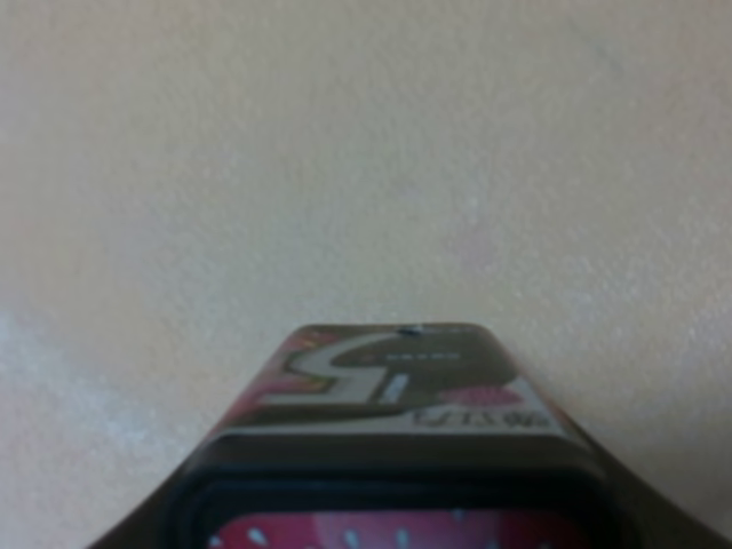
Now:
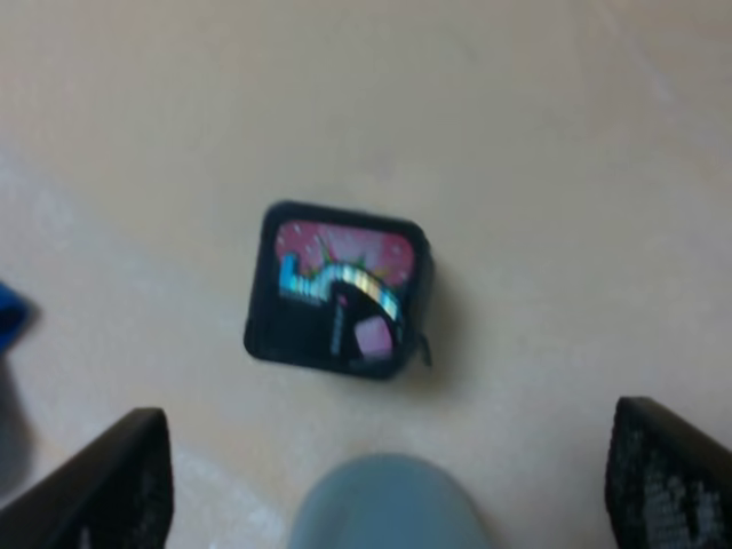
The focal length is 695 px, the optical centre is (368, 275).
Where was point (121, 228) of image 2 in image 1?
[79, 334]
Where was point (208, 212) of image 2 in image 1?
[210, 308]
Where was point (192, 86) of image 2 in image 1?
[182, 116]
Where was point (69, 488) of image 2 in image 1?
on the gripper
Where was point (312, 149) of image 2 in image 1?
[370, 210]
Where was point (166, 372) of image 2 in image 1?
out of view
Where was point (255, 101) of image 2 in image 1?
[280, 137]
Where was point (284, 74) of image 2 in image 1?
[324, 95]
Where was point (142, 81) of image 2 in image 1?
[105, 110]
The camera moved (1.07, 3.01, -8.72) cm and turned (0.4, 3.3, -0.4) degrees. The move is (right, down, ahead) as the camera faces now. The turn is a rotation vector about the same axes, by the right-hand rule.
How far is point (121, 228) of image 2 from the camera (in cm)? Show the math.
In image 1: (79, 334)
Lens distortion: small
Corrected for the turn = (79, 334) rotated by (-0.4, -3.3, 0.4) degrees = (30, 338)
Shift in y = 338 − 228 = 110 px
Pixels from centre = 338 − 275 = 63 px
Depth = (focal length × move down − pixels from centre × move ahead) ÷ shift = (695 × 3.01 − 63 × (-8.72)) ÷ 110 = (2091.95 − (-549.36)) ÷ 110 = 2641.31 ÷ 110 = 24.0 cm
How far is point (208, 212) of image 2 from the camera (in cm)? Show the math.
In image 1: (210, 308)
Lens distortion: small
Corrected for the turn = (210, 308) rotated by (-0.4, -3.3, 0.4) degrees = (167, 312)
Shift in y = 312 − 212 = 100 px
Pixels from centre = 312 − 275 = 37 px
Depth = (focal length × move down − pixels from centre × move ahead) ÷ shift = (695 × 3.01 − 37 × (-8.72)) ÷ 100 = (2091.95 − (-322.64)) ÷ 100 = 2414.59 ÷ 100 = 24.1 cm
